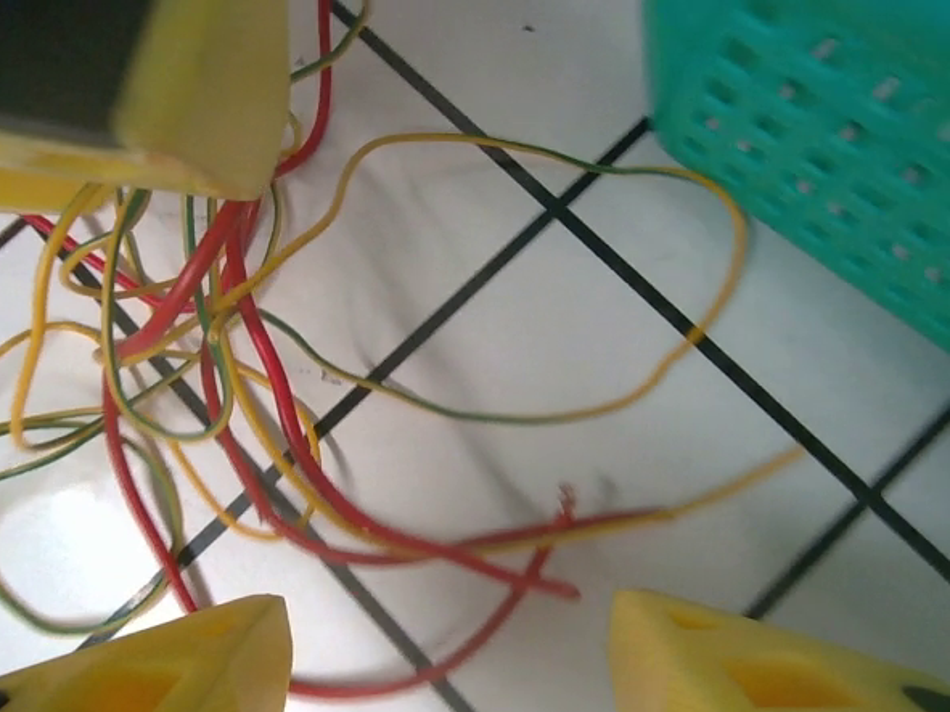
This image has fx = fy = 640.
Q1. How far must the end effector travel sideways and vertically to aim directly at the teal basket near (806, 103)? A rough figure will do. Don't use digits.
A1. Five centimetres to the right, seven centimetres up

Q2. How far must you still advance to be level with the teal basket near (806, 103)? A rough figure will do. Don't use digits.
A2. Four centimetres

